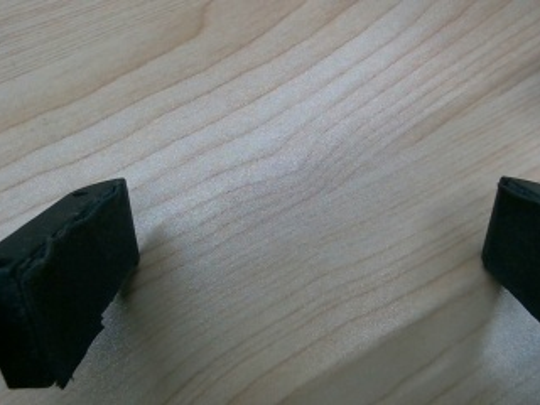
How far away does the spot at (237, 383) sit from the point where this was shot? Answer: 8.5 cm
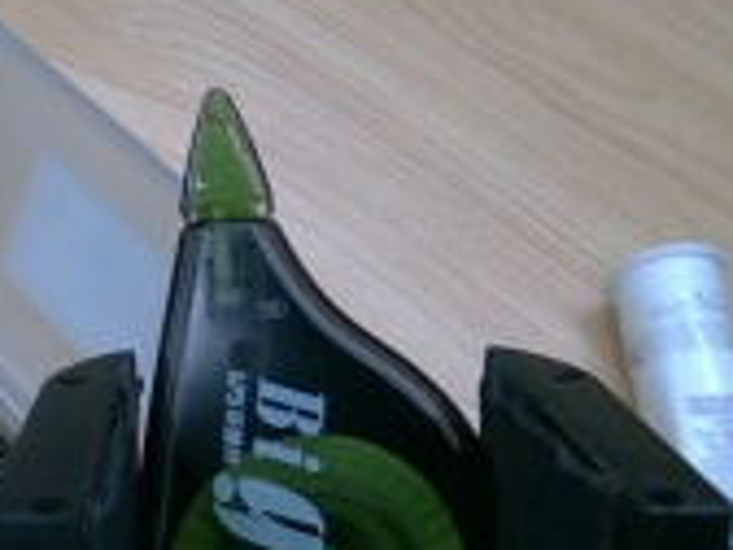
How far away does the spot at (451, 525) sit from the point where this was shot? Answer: 8.8 cm
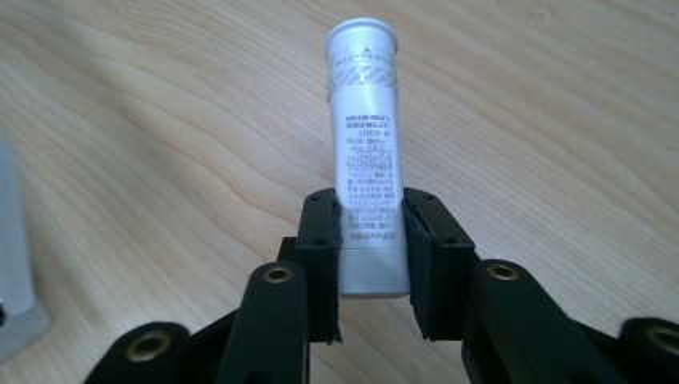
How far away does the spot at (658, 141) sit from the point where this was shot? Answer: 16.3 cm
